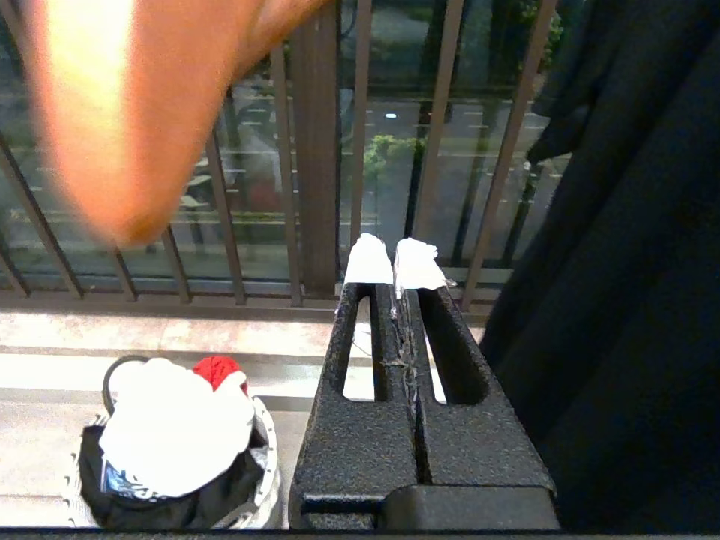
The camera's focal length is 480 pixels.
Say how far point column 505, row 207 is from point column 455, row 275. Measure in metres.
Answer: Estimated: 0.211 m.
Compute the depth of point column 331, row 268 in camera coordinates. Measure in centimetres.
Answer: The camera is 108.1 cm from point column 331, row 268.
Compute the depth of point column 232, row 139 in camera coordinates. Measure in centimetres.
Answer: Roughly 86.0 cm from the viewpoint.
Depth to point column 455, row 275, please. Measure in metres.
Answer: Point column 455, row 275 sits about 1.106 m away.
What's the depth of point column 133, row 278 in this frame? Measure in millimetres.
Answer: Approximately 1111 mm.
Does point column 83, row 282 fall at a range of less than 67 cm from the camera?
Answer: no
